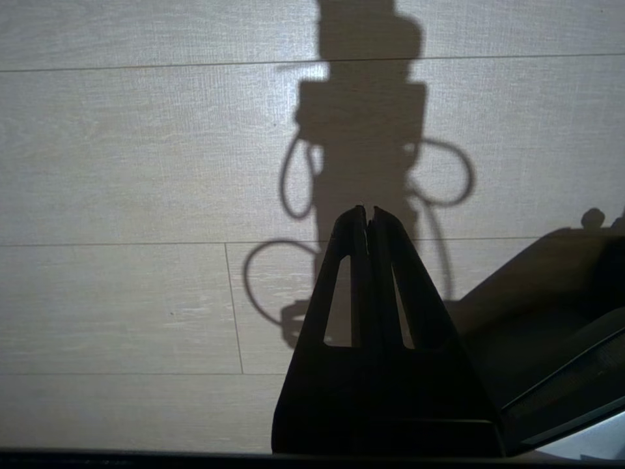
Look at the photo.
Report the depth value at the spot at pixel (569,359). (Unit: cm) 32.4 centimeters.
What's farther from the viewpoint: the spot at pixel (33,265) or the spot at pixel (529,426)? The spot at pixel (33,265).
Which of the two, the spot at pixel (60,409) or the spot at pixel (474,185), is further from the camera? The spot at pixel (60,409).
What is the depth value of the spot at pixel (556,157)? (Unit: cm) 44.6 centimeters.
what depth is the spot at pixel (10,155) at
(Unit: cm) 48.4 centimeters.
